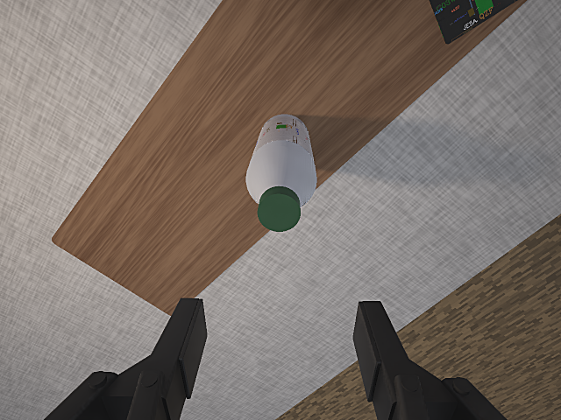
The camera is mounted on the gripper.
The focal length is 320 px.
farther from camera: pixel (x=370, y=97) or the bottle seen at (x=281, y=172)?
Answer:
pixel (x=370, y=97)
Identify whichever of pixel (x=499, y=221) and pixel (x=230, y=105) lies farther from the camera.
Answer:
pixel (x=499, y=221)
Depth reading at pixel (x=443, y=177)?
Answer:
about 40.4 cm
